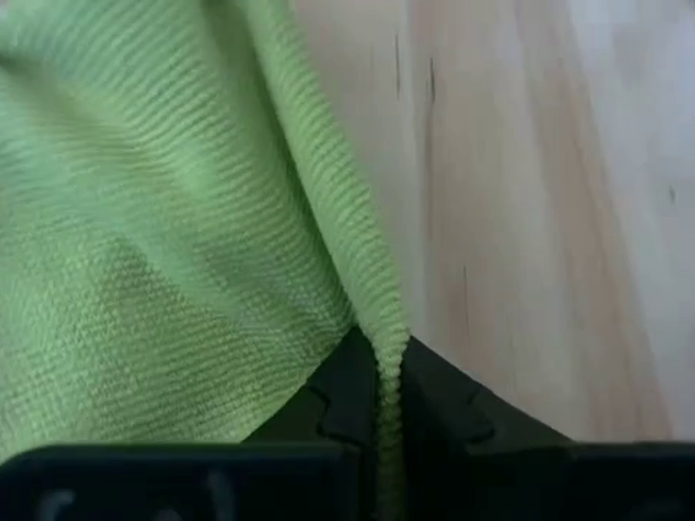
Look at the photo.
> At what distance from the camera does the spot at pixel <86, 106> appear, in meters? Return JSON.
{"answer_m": 0.113}
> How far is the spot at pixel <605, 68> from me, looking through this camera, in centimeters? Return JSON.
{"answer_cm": 16.3}
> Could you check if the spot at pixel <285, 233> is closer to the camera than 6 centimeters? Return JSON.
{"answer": false}
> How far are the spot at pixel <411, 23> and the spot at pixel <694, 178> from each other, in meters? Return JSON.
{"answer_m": 0.108}
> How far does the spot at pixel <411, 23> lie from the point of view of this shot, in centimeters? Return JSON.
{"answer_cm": 14.4}
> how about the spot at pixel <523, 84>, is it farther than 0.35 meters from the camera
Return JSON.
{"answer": false}
